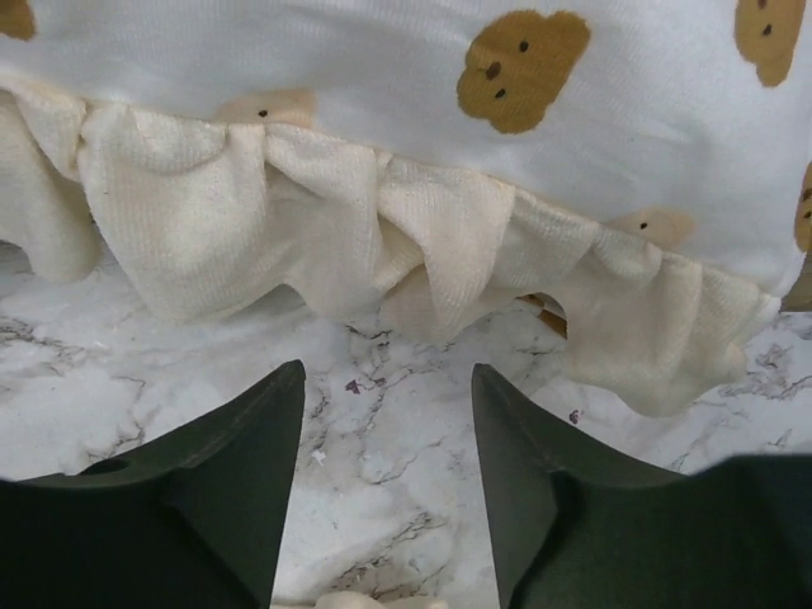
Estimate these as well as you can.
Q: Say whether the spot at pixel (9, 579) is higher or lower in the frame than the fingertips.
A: lower
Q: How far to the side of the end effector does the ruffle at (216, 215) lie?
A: left: 58 millimeters
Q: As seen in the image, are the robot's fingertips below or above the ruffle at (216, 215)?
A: below
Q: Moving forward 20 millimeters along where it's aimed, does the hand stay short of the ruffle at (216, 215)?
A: yes
